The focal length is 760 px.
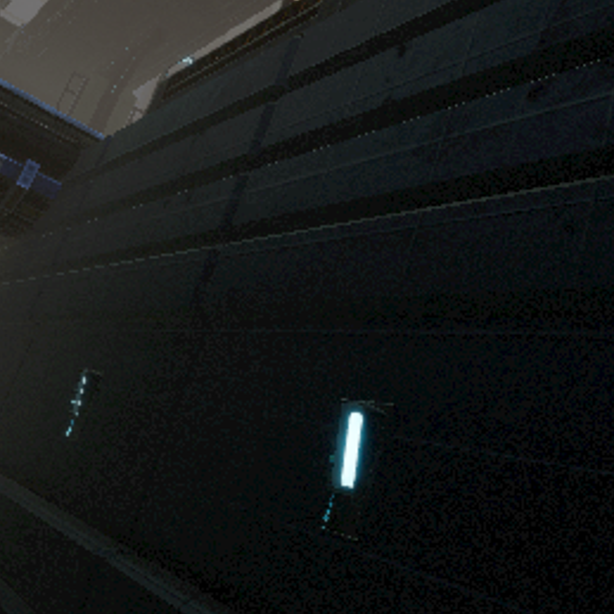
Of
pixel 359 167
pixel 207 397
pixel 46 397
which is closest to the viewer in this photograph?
pixel 359 167

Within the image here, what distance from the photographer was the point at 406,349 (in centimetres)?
543

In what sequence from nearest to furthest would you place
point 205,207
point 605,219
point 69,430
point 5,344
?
point 605,219
point 205,207
point 69,430
point 5,344

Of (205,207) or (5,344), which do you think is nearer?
(205,207)

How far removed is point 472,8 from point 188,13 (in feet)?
85.6

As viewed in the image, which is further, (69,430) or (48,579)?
(69,430)

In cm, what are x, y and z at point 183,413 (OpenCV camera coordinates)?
(-120, 102, 772)

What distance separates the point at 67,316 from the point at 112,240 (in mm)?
1334

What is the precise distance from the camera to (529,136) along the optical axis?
4.92 m

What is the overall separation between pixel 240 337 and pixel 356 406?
2.26 meters

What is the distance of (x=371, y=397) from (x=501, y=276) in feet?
4.70

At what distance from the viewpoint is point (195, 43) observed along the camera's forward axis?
1290 inches

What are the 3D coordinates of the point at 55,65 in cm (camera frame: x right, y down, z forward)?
(-1265, -1236, 3832)

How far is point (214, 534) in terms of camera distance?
6.46m

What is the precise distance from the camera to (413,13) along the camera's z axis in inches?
268

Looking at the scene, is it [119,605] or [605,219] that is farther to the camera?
[119,605]

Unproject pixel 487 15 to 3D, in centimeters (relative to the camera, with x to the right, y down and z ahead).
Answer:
(146, -236, 586)

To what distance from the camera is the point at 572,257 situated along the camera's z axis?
13.9 feet

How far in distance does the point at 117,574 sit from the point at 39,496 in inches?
151

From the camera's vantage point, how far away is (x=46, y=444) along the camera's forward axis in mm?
10428

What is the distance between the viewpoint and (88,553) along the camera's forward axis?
25.1 ft

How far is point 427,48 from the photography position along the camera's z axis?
6371 millimetres

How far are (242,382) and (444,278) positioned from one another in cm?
264
